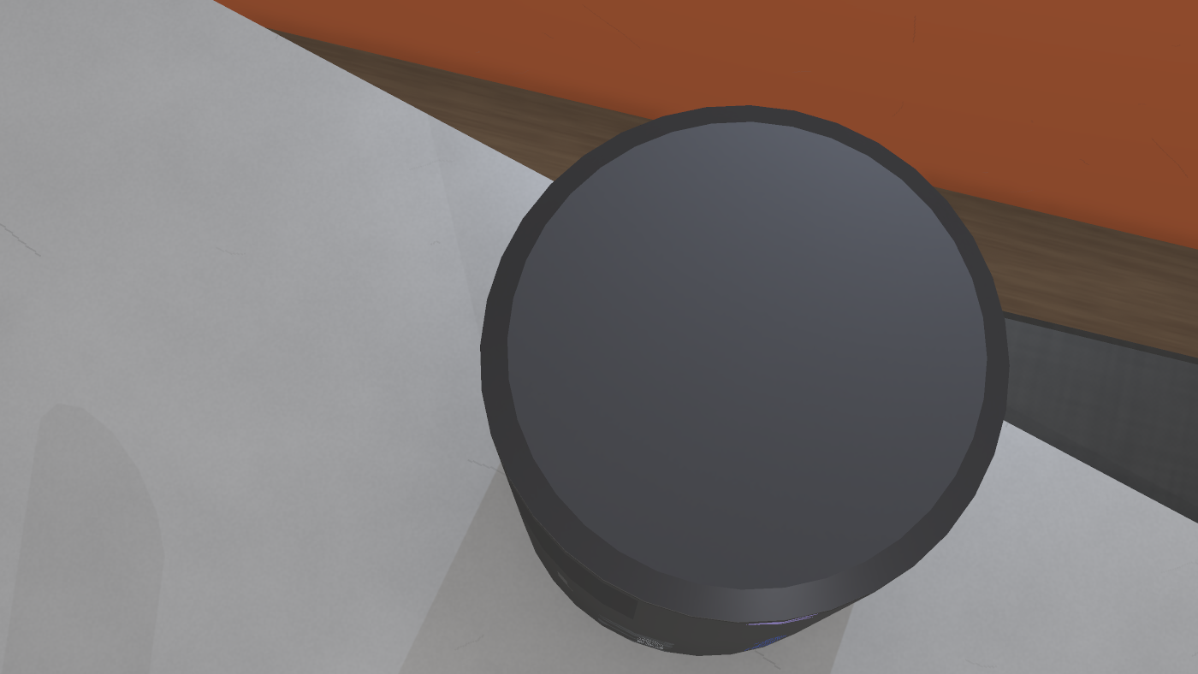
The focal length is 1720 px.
Q: What depth would a depth sensor at the camera report for the can at pixel (740, 375), in millimetres?
A: 236mm.
Q: what is distance of point (750, 616) to the camera
(Unit: millimetres)
A: That's 232mm.
Q: Quick one: depth of point (505, 434), in millimetres?
A: Looks like 236mm.
Q: How distant is the can at pixel (740, 375) from point (983, 372), in millimetres?
A: About 33mm, straight-line.
Q: Next, the distance between point (614, 461) and point (708, 200). (Unit: millimetres)
A: Around 39mm, point to point.
Q: From this vantage point, how far off is point (614, 461), in millimetres?
A: Estimated at 233mm.
Q: What's the length of the vector from point (778, 177) to point (505, 434), in millimetres?
A: It's about 53mm.
Q: Please tell me the depth of point (839, 517) as seen from the camera. (Unit: millimetres)
A: About 231mm from the camera.
